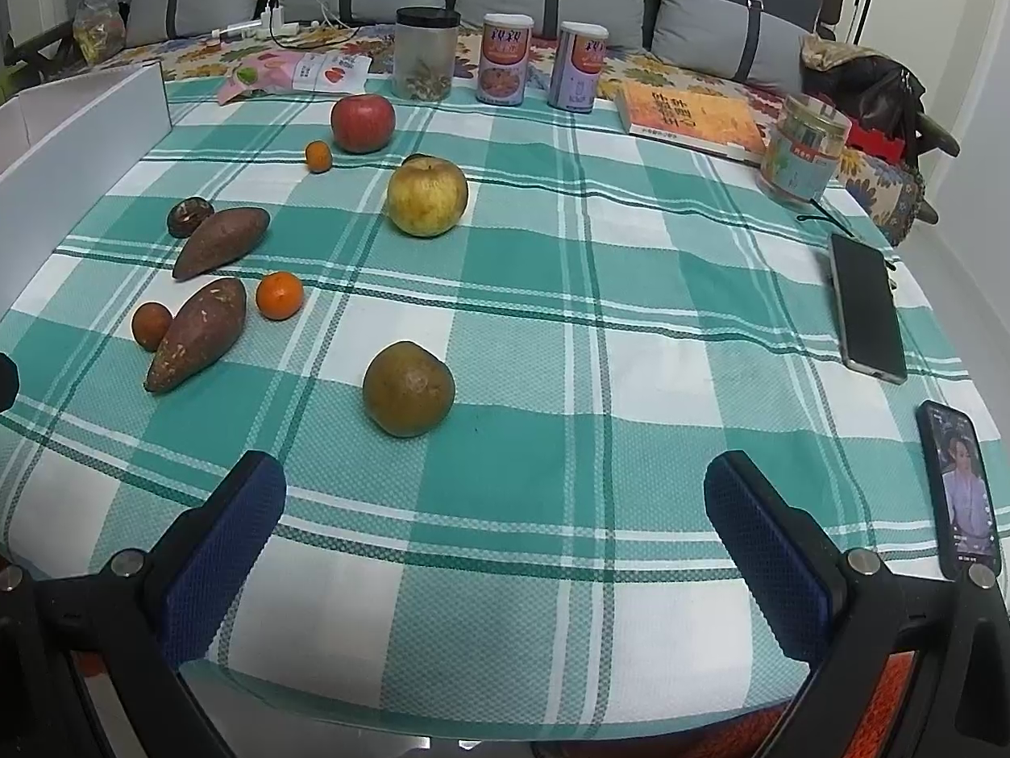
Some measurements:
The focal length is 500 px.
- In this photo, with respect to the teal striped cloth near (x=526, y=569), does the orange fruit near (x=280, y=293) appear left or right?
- Left.
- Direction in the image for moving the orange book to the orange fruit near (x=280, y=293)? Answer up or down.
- Down.
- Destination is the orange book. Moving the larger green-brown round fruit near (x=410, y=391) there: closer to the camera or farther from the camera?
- Farther.
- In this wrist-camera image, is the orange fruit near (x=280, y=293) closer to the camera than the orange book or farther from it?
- Closer.
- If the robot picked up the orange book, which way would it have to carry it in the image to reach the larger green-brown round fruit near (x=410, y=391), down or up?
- Down.
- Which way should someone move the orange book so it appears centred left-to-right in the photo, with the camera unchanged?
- Left.
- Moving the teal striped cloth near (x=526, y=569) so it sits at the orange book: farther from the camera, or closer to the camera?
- Farther.
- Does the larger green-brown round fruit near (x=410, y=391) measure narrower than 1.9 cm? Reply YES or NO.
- NO.
